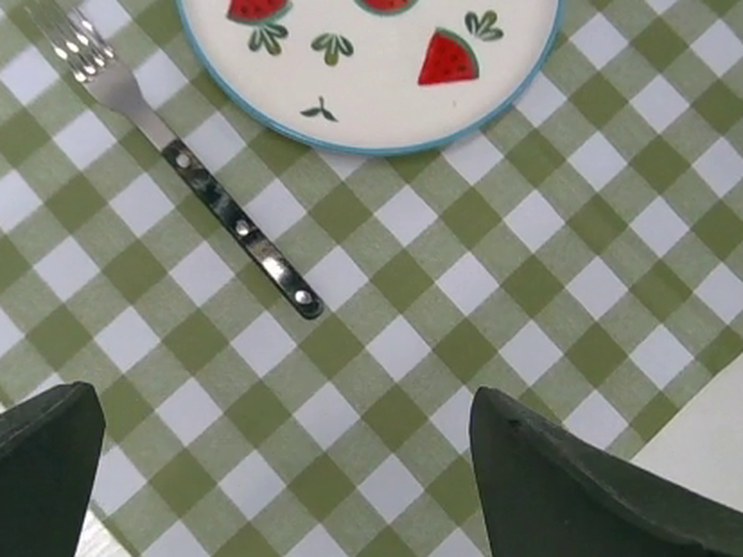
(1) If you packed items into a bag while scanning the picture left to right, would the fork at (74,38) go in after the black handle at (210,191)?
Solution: no
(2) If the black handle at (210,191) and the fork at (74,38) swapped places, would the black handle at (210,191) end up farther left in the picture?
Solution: yes
